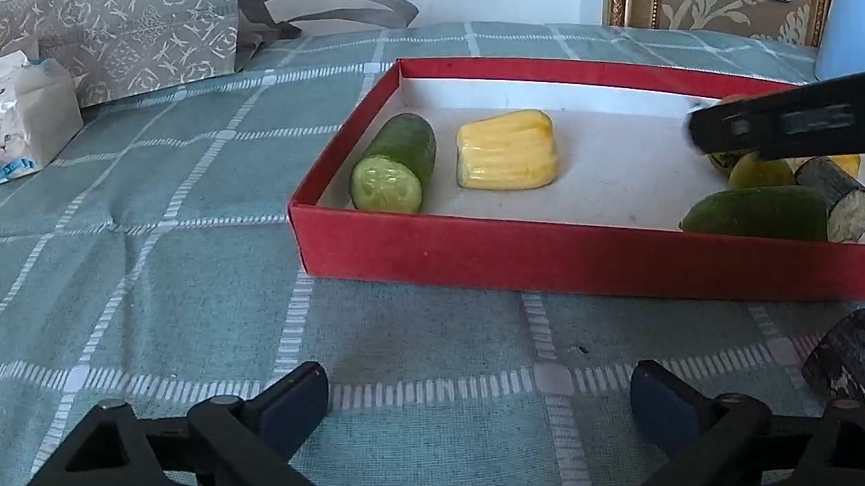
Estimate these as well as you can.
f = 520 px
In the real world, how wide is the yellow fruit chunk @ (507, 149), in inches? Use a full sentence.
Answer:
Measured across, the yellow fruit chunk @ (507, 149) comes to 1.9in.
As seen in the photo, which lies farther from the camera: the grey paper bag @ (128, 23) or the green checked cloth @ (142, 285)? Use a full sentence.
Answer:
Between the grey paper bag @ (128, 23) and the green checked cloth @ (142, 285), the greater distance from the camera belongs to the grey paper bag.
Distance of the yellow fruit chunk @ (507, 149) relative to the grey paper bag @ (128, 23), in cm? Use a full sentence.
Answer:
Going straight from the grey paper bag @ (128, 23) to the yellow fruit chunk @ (507, 149) covers 38.8cm.
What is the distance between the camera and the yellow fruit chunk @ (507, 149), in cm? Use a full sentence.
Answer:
Seen from the camera, the yellow fruit chunk @ (507, 149) lies at a depth of 23.7cm.
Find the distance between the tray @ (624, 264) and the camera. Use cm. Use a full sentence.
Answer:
From the lens, the tray @ (624, 264) is about 17.8cm away.
